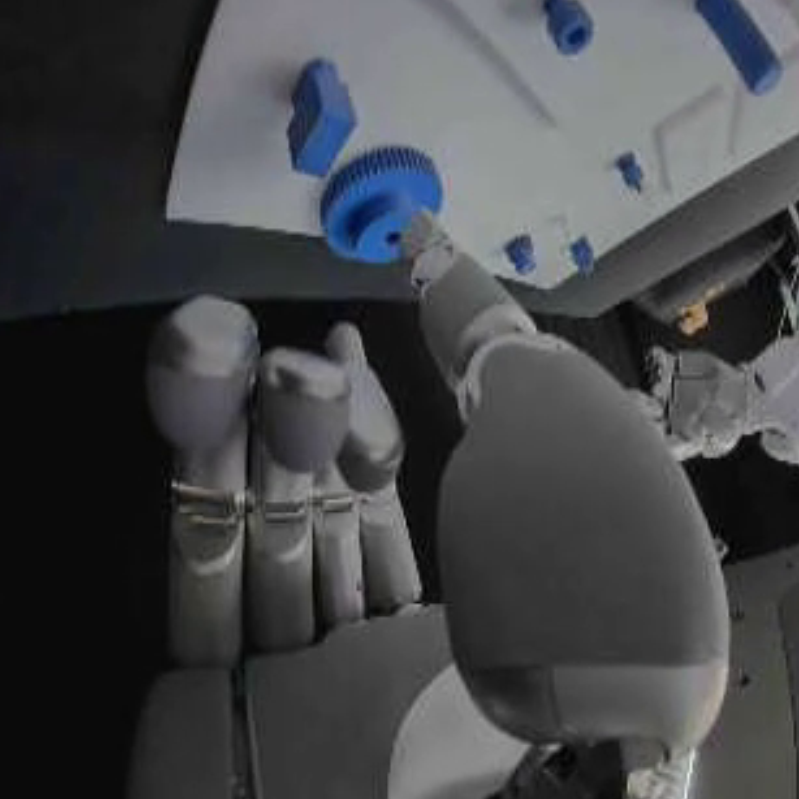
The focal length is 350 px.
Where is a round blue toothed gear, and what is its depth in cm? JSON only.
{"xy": [368, 201], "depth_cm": 14.2}
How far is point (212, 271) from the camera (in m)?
0.172
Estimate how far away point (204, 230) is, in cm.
14.4
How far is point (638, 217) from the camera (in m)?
0.285
